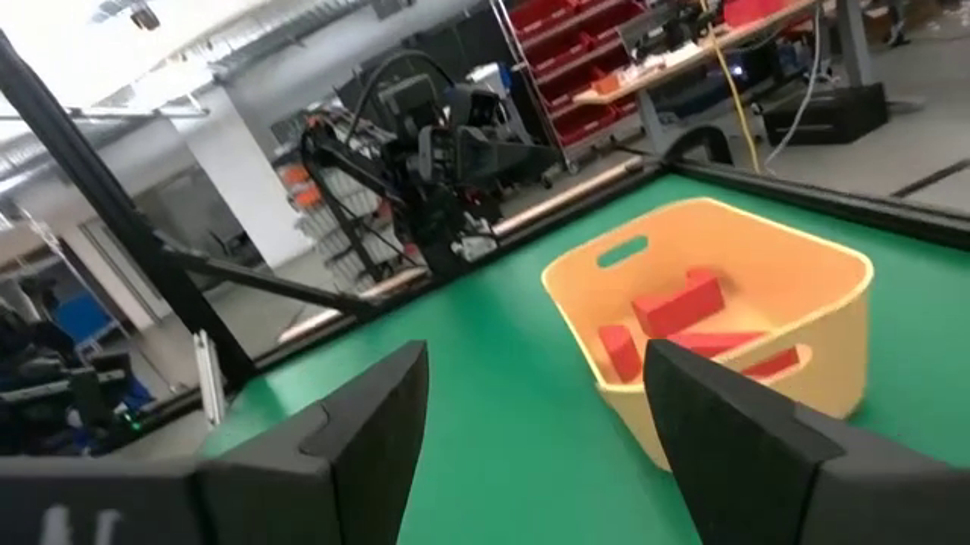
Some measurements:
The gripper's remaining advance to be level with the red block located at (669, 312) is 23.6 centimetres.
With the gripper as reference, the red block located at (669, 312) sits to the right.
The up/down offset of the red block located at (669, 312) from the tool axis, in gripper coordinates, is 9.8 centimetres down.
